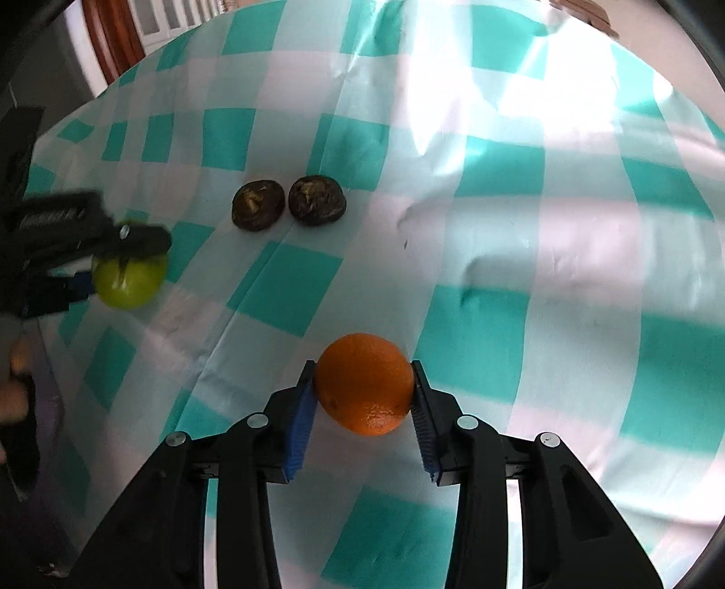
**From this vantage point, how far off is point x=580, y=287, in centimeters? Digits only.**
9.1

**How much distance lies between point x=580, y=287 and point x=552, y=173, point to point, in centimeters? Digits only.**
7.2

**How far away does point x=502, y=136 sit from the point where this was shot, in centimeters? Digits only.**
13.8

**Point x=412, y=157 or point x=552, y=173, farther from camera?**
point x=412, y=157

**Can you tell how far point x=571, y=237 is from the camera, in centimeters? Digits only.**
9.7

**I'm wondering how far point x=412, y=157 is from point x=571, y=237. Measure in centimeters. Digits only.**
11.2

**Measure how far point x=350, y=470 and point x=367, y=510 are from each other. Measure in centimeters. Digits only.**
2.0

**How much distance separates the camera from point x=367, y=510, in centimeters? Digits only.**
9.3

